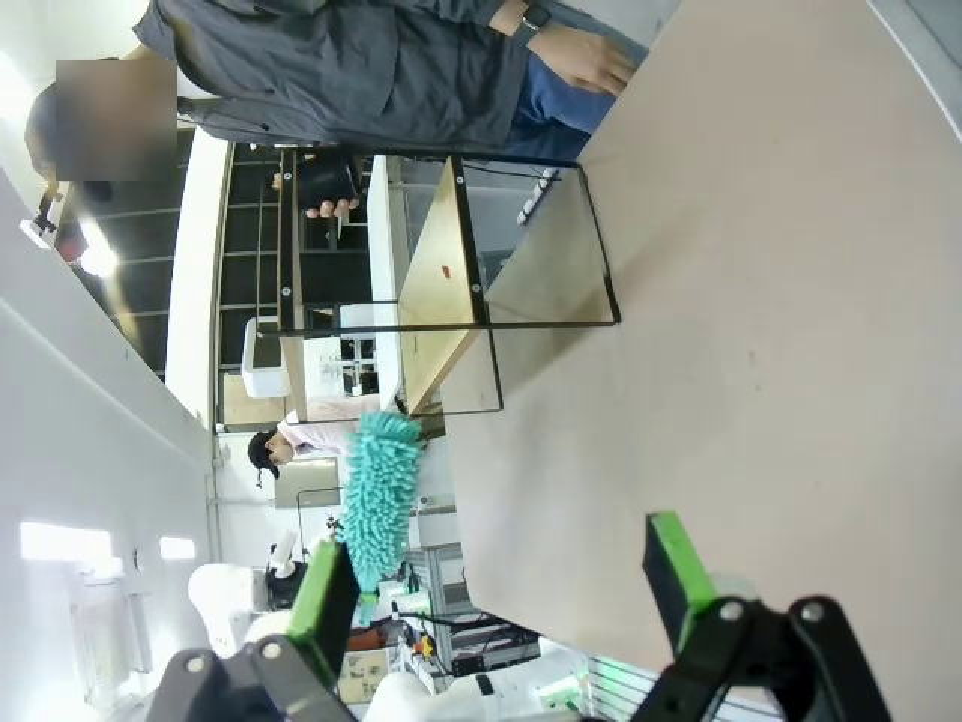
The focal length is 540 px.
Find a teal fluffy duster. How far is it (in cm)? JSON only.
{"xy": [385, 447], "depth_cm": 69.2}
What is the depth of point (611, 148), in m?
0.541
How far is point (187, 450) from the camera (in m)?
4.420
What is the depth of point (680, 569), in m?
0.107
